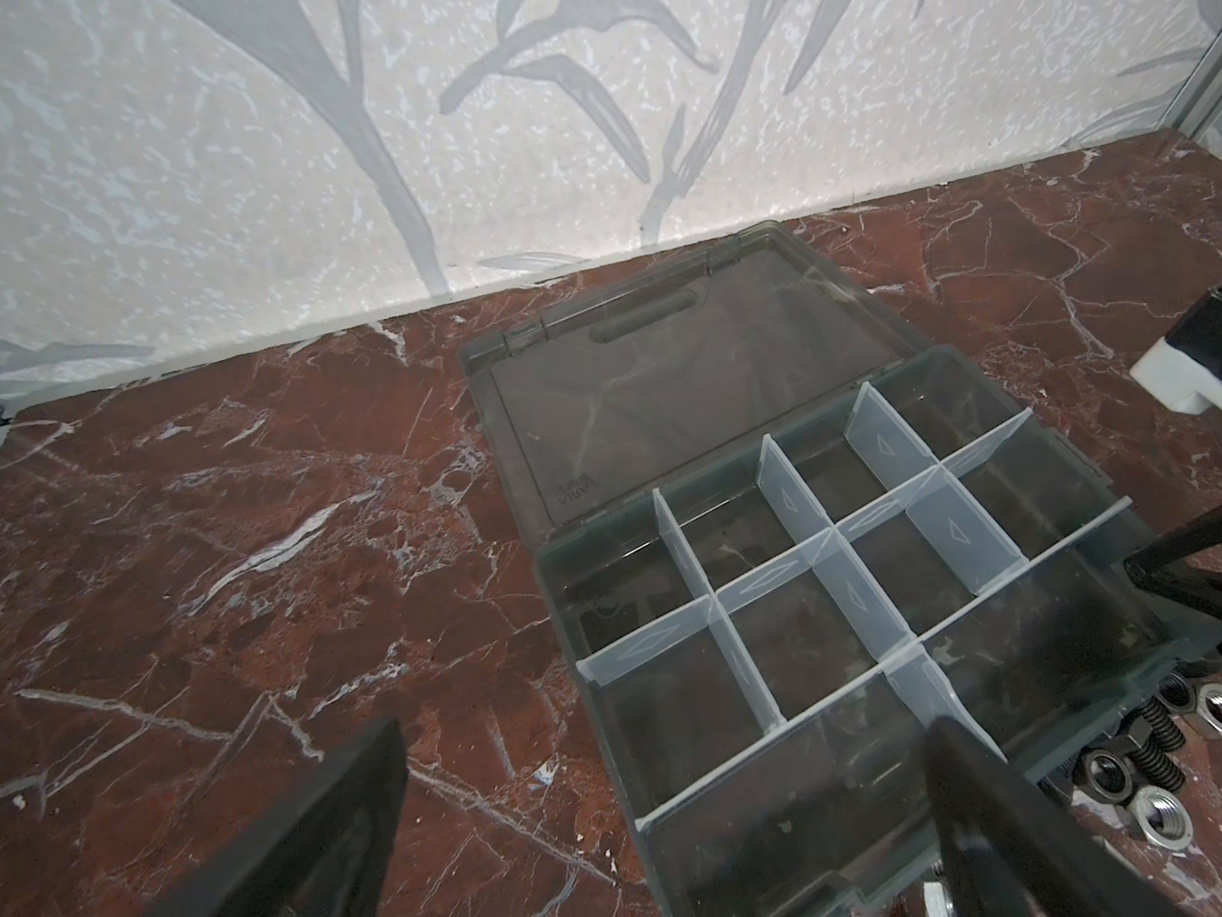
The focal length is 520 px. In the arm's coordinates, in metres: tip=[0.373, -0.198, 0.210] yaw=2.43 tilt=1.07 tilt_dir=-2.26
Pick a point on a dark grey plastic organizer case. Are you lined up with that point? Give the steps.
Dark grey plastic organizer case: at (832, 552)
Going straight down, the gripper lands at: (676, 804)
Offset right in the image ≈ 0.093 m
Offset up in the image ≈ 0.114 m
Image right, in the arm's axes = (cos(yaw), sin(yaw)) = (cos(2.43), sin(2.43)) = (-0.757, 0.653)
Image up, in the arm's axes = (-sin(yaw), cos(yaw)) = (-0.653, -0.757)
Move = offset right × image right + offset up × image up = 0.093 × (-0.757, 0.653) + 0.114 × (-0.653, -0.757) = (-0.145, -0.026) m
Target = tip + move = (0.373, -0.198) + (-0.145, -0.026) = (0.228, -0.224) m
Length of the move = √((-0.145)² + (-0.026)²) = 0.147 m
Lined up (within 0.02 m)? 0.147 ≥ 0.02, so no
